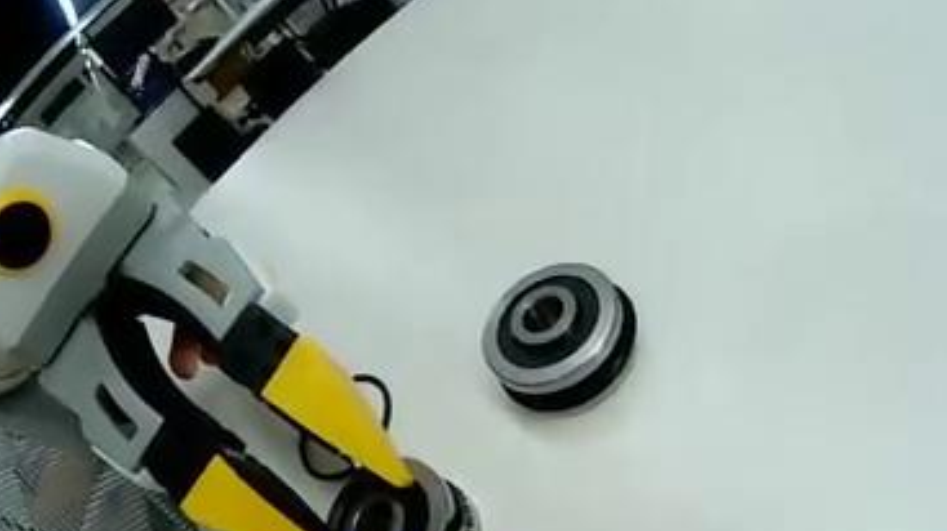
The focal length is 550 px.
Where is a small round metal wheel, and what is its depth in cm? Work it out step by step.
Pixel: (558, 338)
Opposite edges: (507, 393), (615, 286)
Apparent size = √((615 - 507)² + (393 - 286)²) = 152 px
True size ≈ 4.1 cm
Distance = focal length × true size / apparent size = 550 × 4.1 / 152 = 14.8 cm
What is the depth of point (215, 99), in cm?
371.3
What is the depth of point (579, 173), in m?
0.21
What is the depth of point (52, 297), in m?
0.14
